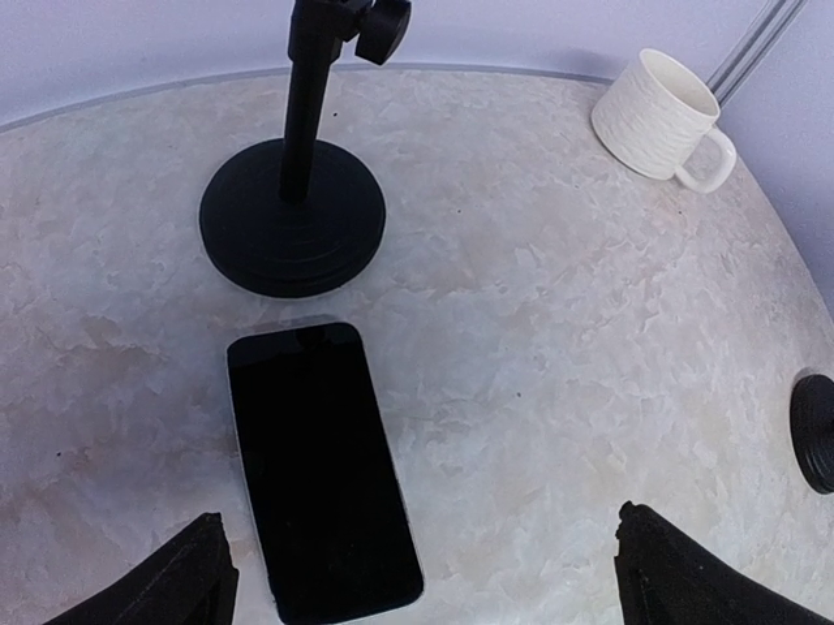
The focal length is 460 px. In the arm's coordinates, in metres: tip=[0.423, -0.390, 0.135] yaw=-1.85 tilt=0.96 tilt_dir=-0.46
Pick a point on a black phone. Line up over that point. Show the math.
Black phone: at (331, 521)
Going straight down, the gripper lands at: (363, 538)
Gap right in the image ≈ -0.015 m
Gap up in the image ≈ 0.007 m
Image right, in the arm's axes = (cos(yaw), sin(yaw)) = (cos(-1.85), sin(-1.85)) = (-0.276, -0.961)
Image up, in the arm's axes = (-sin(yaw), cos(yaw)) = (0.961, -0.276)
Move = gap right × image right + gap up × image up = -0.015 × (-0.276, -0.961) + 0.007 × (0.961, -0.276) = (0.011, 0.012) m
Goal = tip + move = (0.423, -0.390) + (0.011, 0.012) = (0.434, -0.378) m
Distance to move = √(0.011² + 0.012²) = 0.016 m
Already lined up (within 0.02 m)? 0.016 < 0.02, so yes
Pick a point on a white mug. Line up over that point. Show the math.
White mug: at (656, 113)
Going straight down, the gripper lands at: (363, 538)
Gap right in the image ≈ 0.218 m
Gap up in the image ≈ 0.289 m
Image right, in the arm's axes = (cos(yaw), sin(yaw)) = (cos(-1.85), sin(-1.85)) = (-0.276, -0.961)
Image up, in the arm's axes = (-sin(yaw), cos(yaw)) = (0.961, -0.276)
Move = gap right × image right + gap up × image up = 0.218 × (-0.276, -0.961) + 0.289 × (0.961, -0.276) = (0.218, -0.289) m
Goal = tip + move = (0.423, -0.390) + (0.218, -0.289) = (0.641, -0.679) m
Distance to move = √(0.218² + (-0.289)²) = 0.362 m
Already lined up (within 0.02 m)? 0.362 ≥ 0.02, so no
